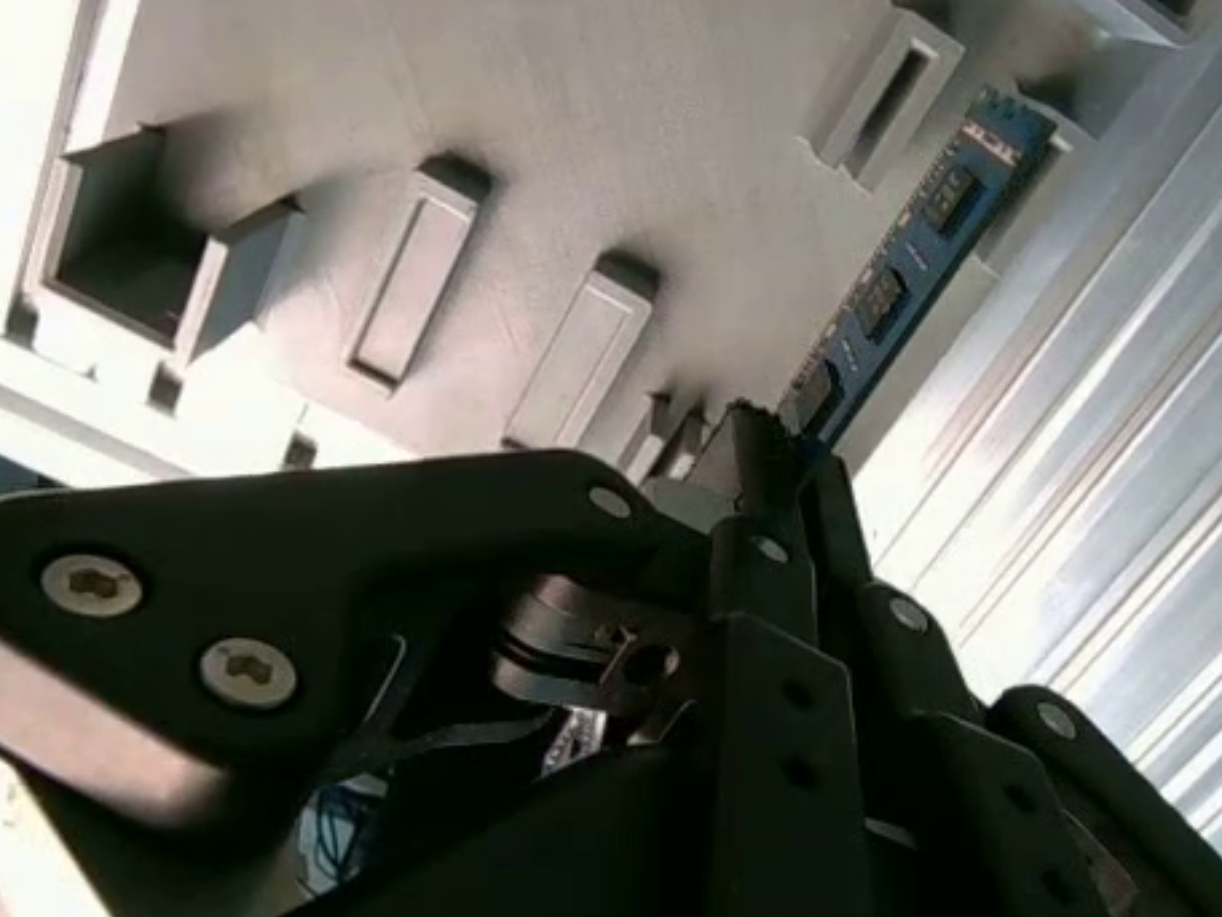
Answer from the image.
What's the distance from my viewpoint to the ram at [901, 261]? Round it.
The depth is 15 cm.
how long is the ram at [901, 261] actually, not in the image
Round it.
Around 5 cm long.
